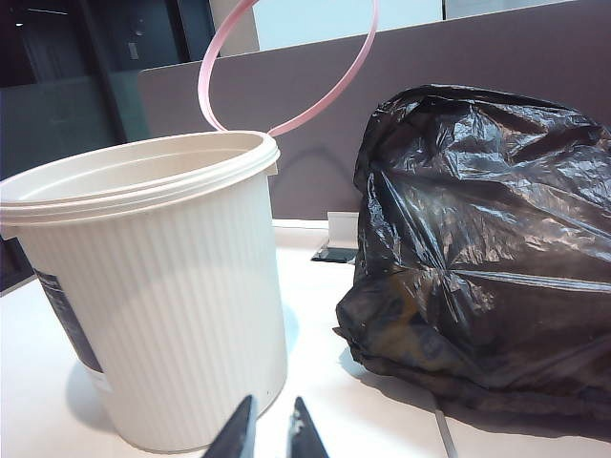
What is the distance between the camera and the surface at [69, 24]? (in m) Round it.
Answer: 3.11 meters
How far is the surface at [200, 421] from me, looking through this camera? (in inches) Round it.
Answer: 15 inches
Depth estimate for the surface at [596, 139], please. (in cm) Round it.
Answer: 42 centimeters
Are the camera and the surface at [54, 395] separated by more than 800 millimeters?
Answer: no
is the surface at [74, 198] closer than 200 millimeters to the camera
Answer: no
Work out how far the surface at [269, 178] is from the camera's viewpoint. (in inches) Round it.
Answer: 34 inches
